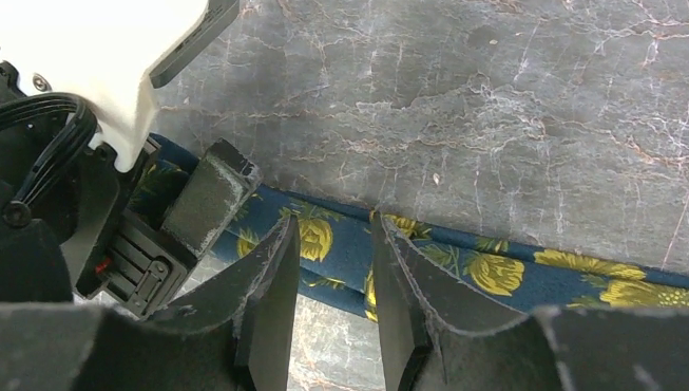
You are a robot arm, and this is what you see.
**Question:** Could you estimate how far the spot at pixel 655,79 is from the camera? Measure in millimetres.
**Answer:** 202 mm

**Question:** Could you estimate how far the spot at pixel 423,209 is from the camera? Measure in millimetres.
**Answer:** 235 mm

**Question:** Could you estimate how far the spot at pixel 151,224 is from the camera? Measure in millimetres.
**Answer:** 188 mm

